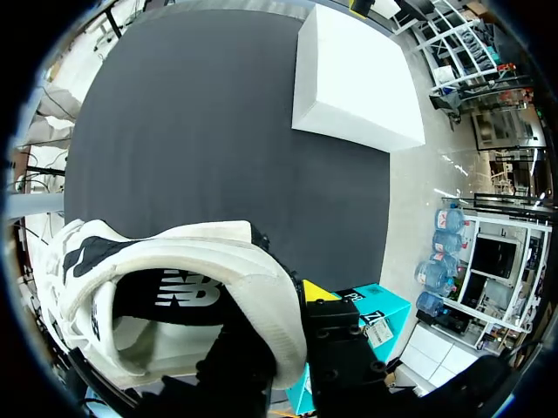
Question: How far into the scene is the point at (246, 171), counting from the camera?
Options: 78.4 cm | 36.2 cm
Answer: 36.2 cm

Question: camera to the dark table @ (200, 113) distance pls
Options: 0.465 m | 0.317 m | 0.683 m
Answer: 0.317 m

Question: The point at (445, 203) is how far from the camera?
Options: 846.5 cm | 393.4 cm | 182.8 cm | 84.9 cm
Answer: 182.8 cm

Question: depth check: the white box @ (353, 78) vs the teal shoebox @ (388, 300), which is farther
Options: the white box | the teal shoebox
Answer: the teal shoebox

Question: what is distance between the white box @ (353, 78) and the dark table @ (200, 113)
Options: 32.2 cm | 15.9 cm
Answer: 32.2 cm

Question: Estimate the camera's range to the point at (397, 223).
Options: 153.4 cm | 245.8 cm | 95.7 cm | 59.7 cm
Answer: 153.4 cm

